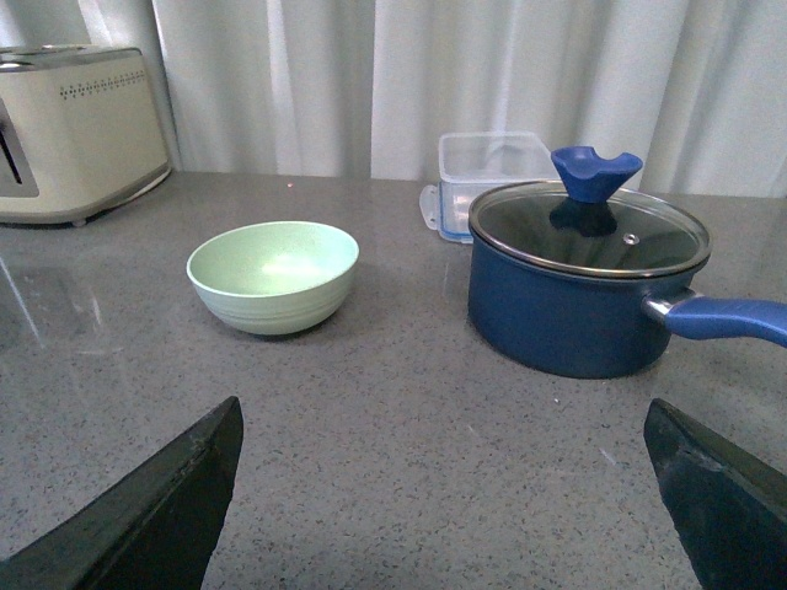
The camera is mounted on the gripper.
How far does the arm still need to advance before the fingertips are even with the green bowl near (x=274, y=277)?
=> approximately 31.8 cm
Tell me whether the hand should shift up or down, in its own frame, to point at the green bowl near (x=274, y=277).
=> down
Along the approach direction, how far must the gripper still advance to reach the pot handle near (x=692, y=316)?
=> approximately 16.1 cm
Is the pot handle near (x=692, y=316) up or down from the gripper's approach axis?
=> down
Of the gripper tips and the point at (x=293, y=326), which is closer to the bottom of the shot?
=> the gripper tips
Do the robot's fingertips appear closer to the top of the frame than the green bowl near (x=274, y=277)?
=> no
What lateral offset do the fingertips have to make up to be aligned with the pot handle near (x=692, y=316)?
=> 16.2 cm to the right
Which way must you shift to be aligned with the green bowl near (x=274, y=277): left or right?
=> left
